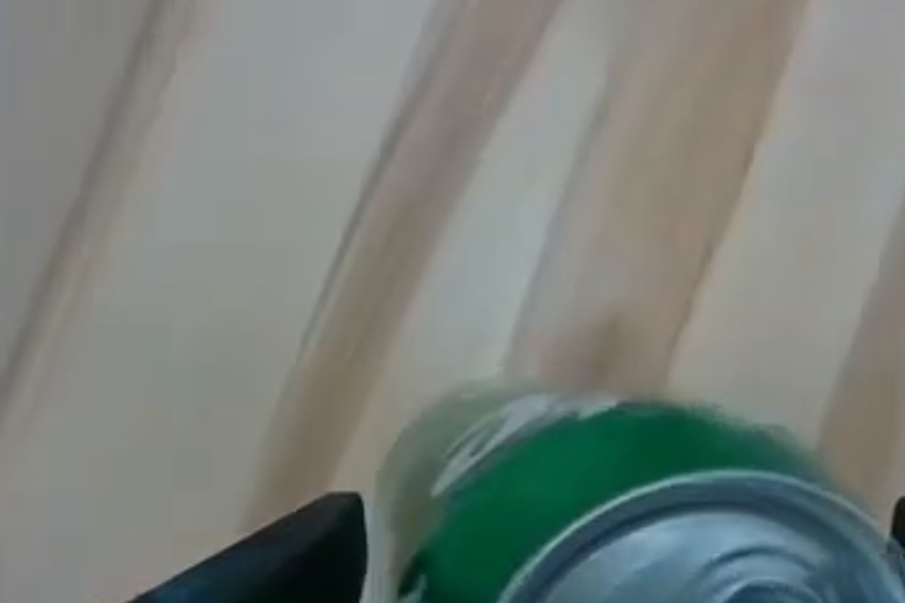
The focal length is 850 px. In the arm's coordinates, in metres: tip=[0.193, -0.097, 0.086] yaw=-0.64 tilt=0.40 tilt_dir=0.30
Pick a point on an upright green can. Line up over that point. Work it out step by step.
Upright green can: pixel (664, 596)
Going straight down, the gripper lands at: (631, 532)
Gap right in the picture ≈ -0.006 m, ignoring height (the point only appears right of the landing spot because of the viewpoint)
Gap up in the picture ≈ 0.000 m
Picture right, in the arm's axes = (cos(yaw), sin(yaw)) = (cos(-0.64), sin(-0.64)) = (0.802, -0.597)
Picture up, in the arm's axes = (-sin(yaw), cos(yaw)) = (0.597, 0.802)
Move = gap right × picture right + gap up × picture up = -0.006 × (0.802, -0.597) + 0.000 × (0.597, 0.802) = (-0.005, 0.004) m
Goal = tip + move = (0.193, -0.097) + (-0.005, 0.004) = (0.188, -0.093) m
Length of the move = √((-0.005)² + 0.004²) = 0.006 m
Lined up to begin with (within 0.02 m)? 0.006 < 0.02, so yes
